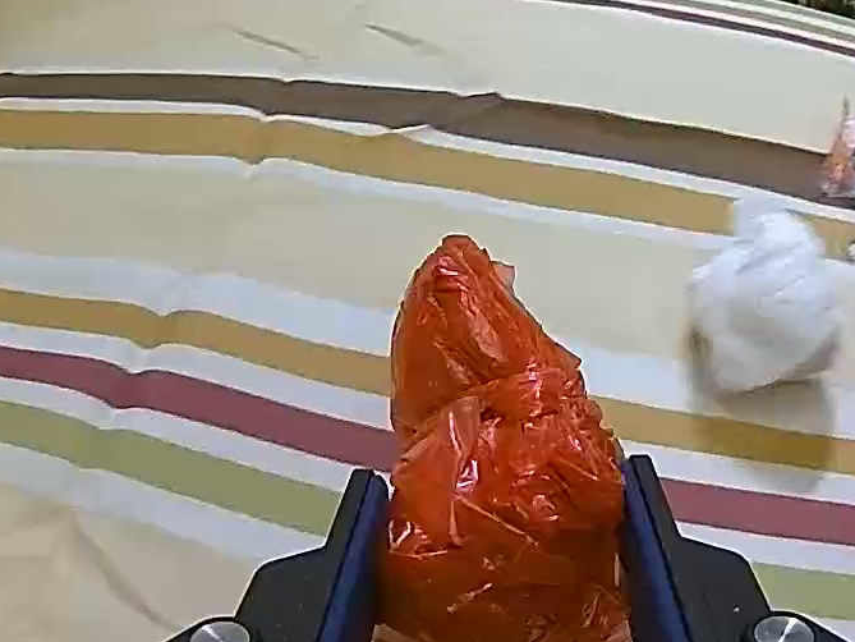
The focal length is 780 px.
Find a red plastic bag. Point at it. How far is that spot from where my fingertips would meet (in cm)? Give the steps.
Where the fingertips would meet: pixel (496, 501), depth: about 13.1 cm
Red plastic bag: pixel (499, 565), depth: about 10.3 cm
Ahead = object depth - fingertip depth = 10.3 - 13.1 = -2.8 cm
Right of the fingertips: about 0.0 cm
Down from the fingertips: about 0.2 cm
Total distance = sqrt(ahead^2 + right^2 + down^2) = sqrt((-2.8)^2 + 0.0^2 + 0.2^2) = 2.8 cm
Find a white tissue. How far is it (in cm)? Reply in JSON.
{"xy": [761, 299], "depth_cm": 18.8}
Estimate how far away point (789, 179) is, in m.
0.27
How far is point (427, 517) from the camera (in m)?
0.11
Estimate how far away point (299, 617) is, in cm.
8.2
